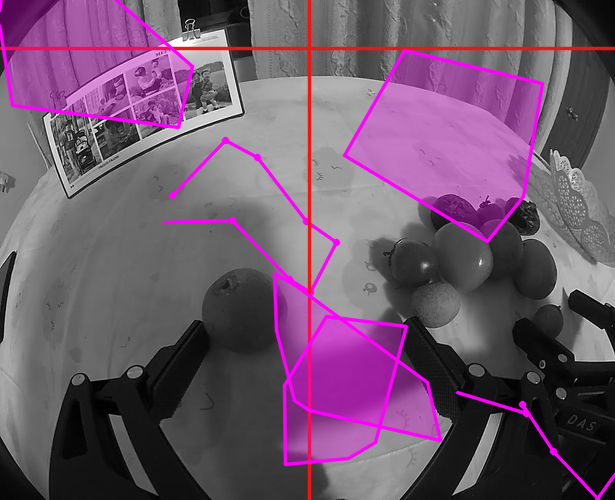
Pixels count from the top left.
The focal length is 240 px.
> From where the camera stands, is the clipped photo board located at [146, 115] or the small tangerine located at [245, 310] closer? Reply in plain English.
Of the clipped photo board located at [146, 115] and the small tangerine located at [245, 310], the camera is closer to the small tangerine.
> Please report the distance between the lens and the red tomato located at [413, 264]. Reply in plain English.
As far as I can tell, the red tomato located at [413, 264] is 4.4 inches from the camera.
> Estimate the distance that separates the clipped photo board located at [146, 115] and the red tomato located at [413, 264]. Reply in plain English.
Taking depth into account, the clipped photo board located at [146, 115] and the red tomato located at [413, 264] are 13.3 inches apart.
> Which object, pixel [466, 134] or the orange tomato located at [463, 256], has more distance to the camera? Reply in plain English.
Between pixel [466, 134] and the orange tomato located at [463, 256], the greater distance from the camera belongs to pixel [466, 134].
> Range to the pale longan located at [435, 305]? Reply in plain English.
The pale longan located at [435, 305] lies at roughly 3.8 inches from the camera.
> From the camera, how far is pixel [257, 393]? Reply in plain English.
Relative to the camera, pixel [257, 393] sits at a depth of 3.8 inches.
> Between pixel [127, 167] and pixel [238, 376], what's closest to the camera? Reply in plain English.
Of pixel [238, 376] and pixel [127, 167], the one nearer the lens is pixel [238, 376].
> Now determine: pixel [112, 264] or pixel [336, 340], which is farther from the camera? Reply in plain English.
Of pixel [112, 264] and pixel [336, 340], the one sitting further away is pixel [112, 264].
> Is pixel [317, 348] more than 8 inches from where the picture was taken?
no
